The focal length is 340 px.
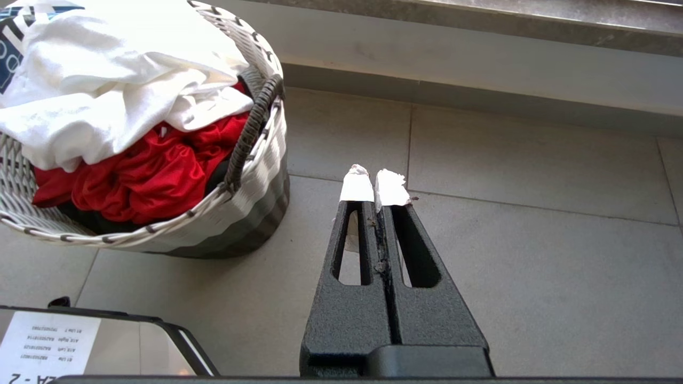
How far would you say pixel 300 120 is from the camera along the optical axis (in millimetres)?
824

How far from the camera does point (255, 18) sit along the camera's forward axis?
688 millimetres

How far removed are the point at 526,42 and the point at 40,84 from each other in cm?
72.9

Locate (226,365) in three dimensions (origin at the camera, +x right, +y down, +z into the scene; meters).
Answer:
(-0.209, 0.311, 0.618)

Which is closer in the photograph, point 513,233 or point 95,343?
point 95,343

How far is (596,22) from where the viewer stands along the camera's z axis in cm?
59.4

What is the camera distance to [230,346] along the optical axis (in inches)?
24.80

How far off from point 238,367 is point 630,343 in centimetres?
72.7

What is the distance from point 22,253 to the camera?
679 mm

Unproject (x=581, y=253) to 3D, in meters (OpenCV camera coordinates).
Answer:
(0.495, 0.130, 0.720)

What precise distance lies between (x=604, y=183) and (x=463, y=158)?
1.068ft

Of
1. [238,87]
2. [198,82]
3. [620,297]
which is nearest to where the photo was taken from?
[198,82]

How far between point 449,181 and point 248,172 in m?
0.52

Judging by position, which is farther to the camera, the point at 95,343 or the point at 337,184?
the point at 337,184

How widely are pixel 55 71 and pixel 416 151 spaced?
64.9cm

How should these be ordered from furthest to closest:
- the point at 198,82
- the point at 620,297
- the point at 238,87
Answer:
the point at 620,297 → the point at 238,87 → the point at 198,82

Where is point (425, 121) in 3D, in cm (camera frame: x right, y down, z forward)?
(19.4, -16.6, 83.2)

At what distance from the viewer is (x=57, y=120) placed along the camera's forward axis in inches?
12.46

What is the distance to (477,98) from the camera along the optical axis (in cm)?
80.6

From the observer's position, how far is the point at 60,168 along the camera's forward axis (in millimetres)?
404

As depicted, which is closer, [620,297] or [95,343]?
[95,343]

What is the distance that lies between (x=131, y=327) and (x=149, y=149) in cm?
21.1

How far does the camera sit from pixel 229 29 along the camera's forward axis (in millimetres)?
483
